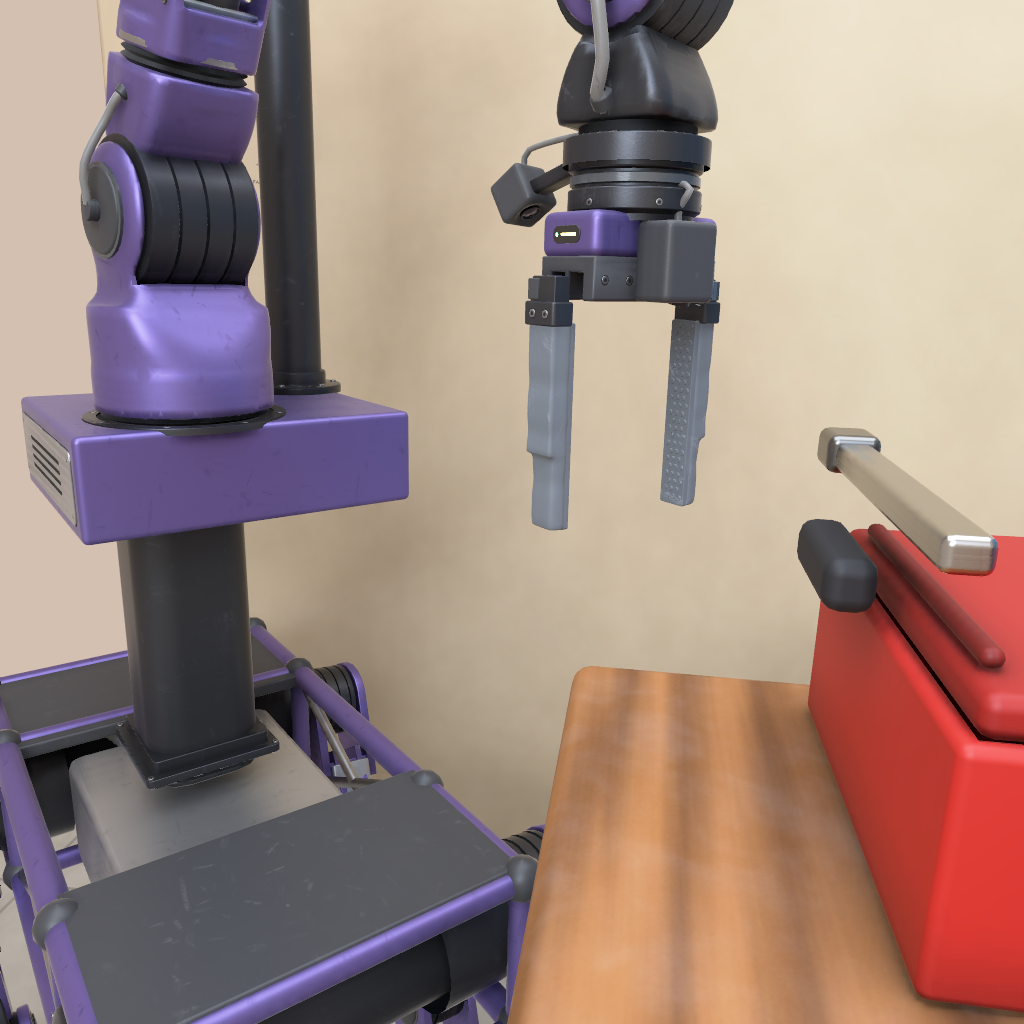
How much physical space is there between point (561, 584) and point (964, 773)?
3.122ft

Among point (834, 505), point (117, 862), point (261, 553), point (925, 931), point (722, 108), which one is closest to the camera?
point (925, 931)

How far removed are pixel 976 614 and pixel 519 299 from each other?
2.845 ft

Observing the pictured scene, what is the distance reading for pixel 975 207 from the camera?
1024 millimetres

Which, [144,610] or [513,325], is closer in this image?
[144,610]

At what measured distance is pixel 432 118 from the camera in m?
1.09

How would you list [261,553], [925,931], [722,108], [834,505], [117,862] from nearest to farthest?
[925,931], [117,862], [722,108], [834,505], [261,553]

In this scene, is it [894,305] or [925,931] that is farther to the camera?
[894,305]

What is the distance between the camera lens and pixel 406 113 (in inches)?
43.08

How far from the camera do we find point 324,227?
1147 mm

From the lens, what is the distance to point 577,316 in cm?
112.7

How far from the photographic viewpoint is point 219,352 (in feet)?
2.16

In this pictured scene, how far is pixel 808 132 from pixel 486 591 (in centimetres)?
72.2

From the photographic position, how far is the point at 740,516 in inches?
45.73

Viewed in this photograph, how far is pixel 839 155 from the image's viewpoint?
1.03m

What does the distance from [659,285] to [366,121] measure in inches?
33.71

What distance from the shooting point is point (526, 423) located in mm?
1173

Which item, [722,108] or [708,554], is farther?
[708,554]

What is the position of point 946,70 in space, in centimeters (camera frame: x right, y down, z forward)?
(50.0, -50.8, 99.3)

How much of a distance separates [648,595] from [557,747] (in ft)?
0.91

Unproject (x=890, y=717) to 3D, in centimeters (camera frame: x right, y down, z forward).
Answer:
(15.2, 8.3, 34.8)

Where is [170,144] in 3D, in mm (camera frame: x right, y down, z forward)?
(-242, -261, 613)

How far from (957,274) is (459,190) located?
2.045ft
